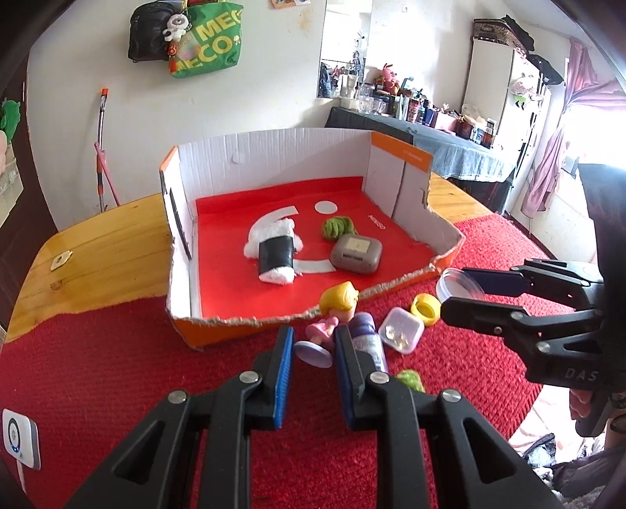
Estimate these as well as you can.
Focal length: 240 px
Estimate the camera-relative 3D coordinates of the green yarn ball. Units: mm. Axes: x right, y up, z backward.
(26, 50, -264)
Suppose the camera sits at the origin with axes x right, y up, z backward. Where, in mm, is the purple bottle?
(38, -48, -160)
Estimate the camera-relative 3D coordinates of the small doll. Units: mm. Axes: x right, y up, z backward.
(12, -17, -123)
Relative to the camera, where is the sushi-shaped plush? Axes are x right, y up, z backward; units are mm.
(-36, 19, -216)
